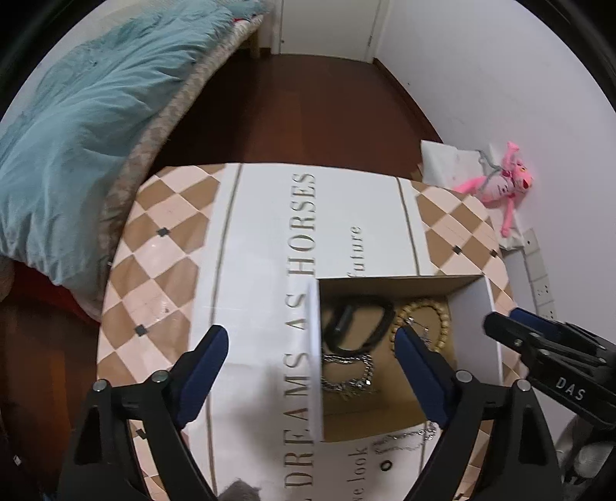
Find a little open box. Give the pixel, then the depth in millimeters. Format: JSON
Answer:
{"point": [476, 328], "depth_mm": 195}
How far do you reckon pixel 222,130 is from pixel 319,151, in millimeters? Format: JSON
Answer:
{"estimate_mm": 494}
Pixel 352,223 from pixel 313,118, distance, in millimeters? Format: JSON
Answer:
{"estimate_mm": 1053}
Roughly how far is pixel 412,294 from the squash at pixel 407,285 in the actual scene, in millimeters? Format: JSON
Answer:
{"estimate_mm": null}
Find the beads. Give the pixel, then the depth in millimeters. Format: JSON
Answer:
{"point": [422, 320], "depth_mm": 237}
